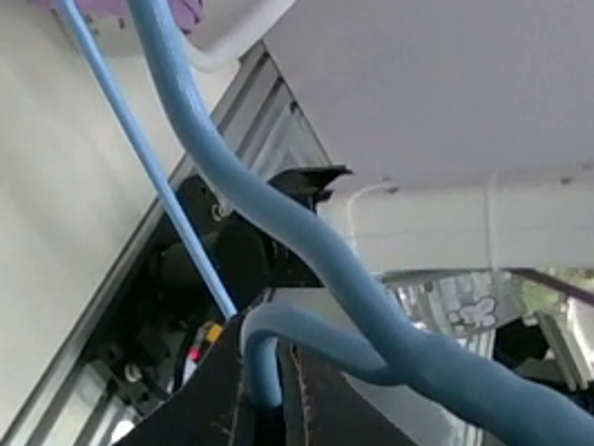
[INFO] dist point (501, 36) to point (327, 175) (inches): 11.9
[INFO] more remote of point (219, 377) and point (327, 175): point (327, 175)
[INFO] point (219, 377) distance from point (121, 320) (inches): 18.9
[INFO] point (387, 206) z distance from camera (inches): 20.5
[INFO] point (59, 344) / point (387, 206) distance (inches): 8.6
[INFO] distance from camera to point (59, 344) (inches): 21.2
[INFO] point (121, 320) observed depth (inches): 22.7
